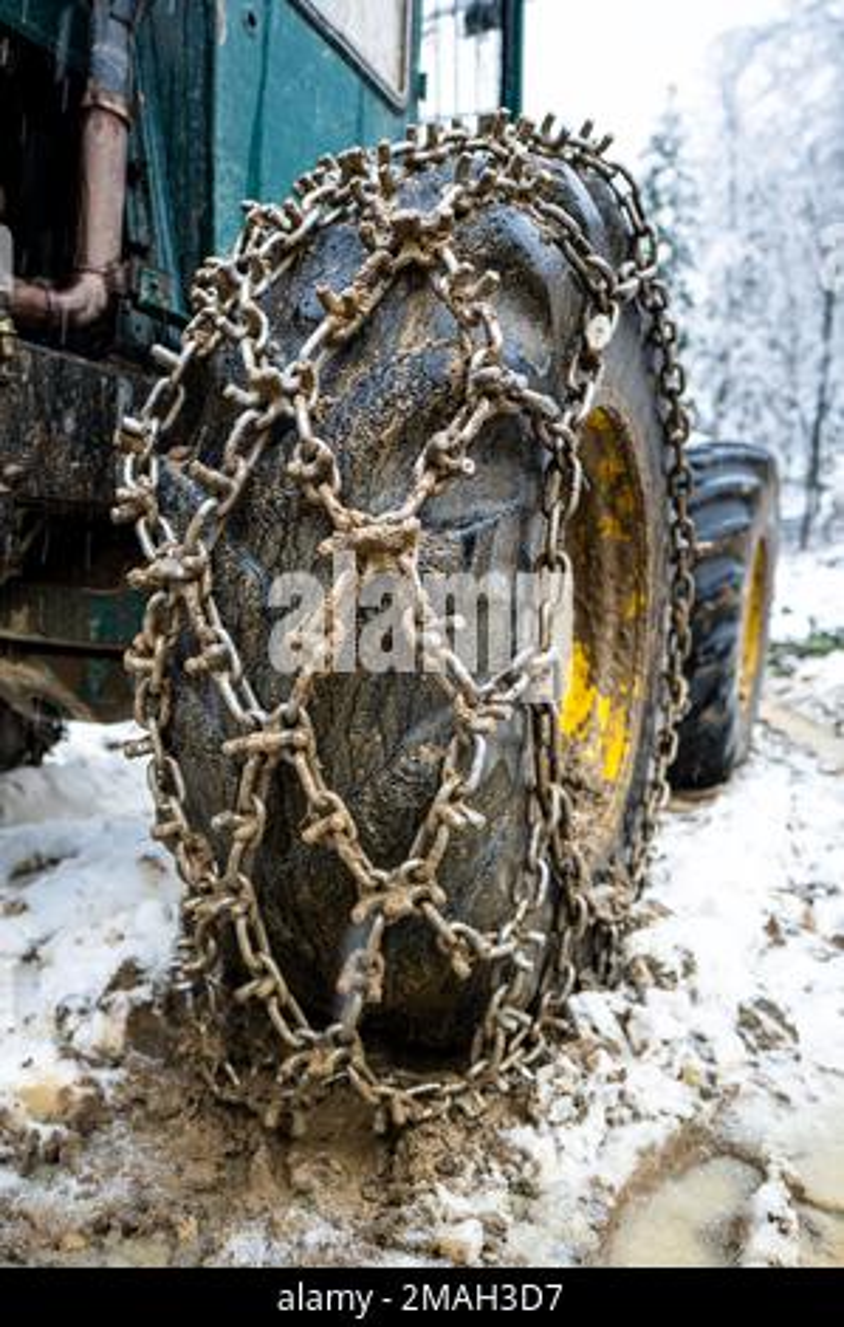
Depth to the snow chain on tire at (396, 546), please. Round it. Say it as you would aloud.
two hundred eighty centimetres

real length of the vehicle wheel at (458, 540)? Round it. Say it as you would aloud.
one hundred sixty-three centimetres

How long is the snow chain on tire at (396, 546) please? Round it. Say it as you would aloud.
one hundred eighty-two centimetres

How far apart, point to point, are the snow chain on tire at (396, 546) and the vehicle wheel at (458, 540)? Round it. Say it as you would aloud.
fifteen centimetres

